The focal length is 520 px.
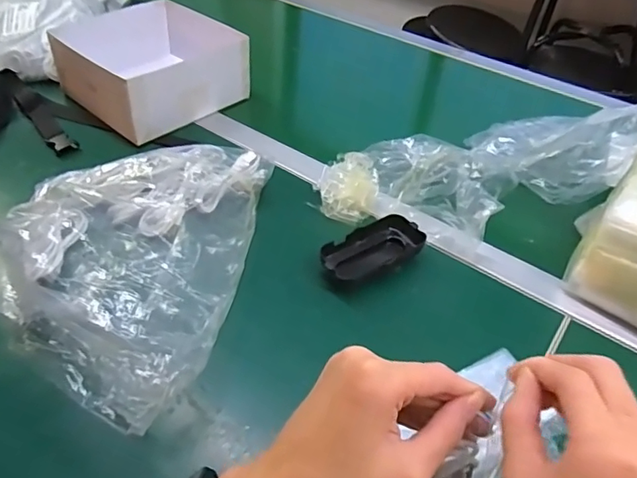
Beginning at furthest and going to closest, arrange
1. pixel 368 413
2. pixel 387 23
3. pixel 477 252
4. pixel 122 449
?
pixel 387 23
pixel 477 252
pixel 122 449
pixel 368 413

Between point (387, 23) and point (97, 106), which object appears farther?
point (387, 23)

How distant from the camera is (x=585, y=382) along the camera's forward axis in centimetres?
26.3

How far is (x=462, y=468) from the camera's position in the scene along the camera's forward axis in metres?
0.308

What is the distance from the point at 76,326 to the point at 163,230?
0.137 meters

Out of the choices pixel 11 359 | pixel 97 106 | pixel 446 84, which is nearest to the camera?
pixel 11 359

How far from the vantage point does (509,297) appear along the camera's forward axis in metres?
0.551

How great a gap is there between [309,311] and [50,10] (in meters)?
0.632

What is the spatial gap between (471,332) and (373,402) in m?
0.324

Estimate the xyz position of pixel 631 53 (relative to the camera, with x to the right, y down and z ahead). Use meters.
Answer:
(0.804, -0.481, 1.352)

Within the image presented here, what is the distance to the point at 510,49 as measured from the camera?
1.464m

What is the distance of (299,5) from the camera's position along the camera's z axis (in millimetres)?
2358

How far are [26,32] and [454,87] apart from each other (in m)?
1.609

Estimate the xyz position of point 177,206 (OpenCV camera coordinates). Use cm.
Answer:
(-15.1, -3.5, 54.3)

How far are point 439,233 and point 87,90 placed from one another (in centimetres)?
49.2

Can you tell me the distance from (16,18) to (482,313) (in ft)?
2.533

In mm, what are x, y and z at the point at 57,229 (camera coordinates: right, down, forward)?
(-198, -8, 382)

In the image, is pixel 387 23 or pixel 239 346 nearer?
pixel 239 346

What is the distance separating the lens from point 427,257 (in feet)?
1.787

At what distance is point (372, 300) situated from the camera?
543mm

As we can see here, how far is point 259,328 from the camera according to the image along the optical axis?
50.0 centimetres

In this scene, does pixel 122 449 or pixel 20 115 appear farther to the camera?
pixel 20 115

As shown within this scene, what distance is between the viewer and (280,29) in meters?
2.255
